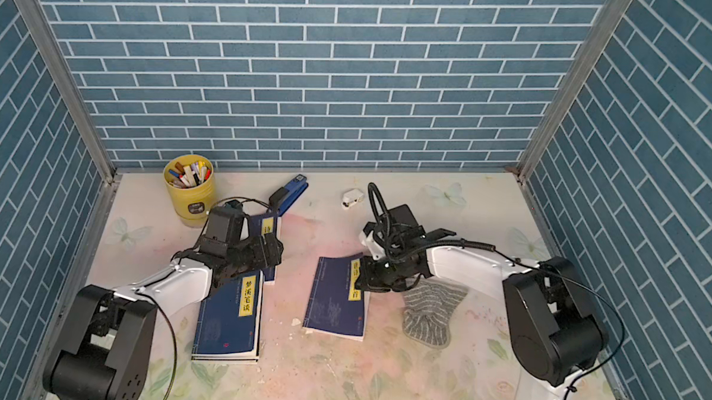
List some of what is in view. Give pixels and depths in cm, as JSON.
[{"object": "blue black stapler", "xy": [282, 198], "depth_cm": 111.9}]
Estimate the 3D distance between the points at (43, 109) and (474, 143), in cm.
107.6
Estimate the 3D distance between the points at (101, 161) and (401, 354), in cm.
93.0
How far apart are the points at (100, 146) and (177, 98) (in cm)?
27.0
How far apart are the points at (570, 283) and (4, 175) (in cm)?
94.8
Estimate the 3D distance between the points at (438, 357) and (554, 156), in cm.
63.6
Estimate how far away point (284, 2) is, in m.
0.91
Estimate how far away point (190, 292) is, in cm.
63.7
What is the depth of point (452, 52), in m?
1.00
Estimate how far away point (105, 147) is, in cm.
120.3
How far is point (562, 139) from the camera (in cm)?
111.1
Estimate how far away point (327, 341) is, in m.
0.92
